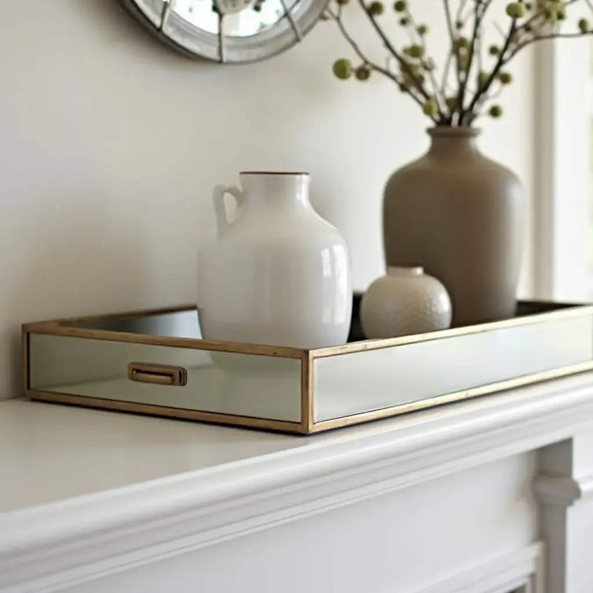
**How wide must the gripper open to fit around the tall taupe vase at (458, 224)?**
20 cm.

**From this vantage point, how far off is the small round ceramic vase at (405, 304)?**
194 cm.

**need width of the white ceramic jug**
17 cm.

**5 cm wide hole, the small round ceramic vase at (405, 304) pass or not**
No.

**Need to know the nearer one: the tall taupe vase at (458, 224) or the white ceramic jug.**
The white ceramic jug.

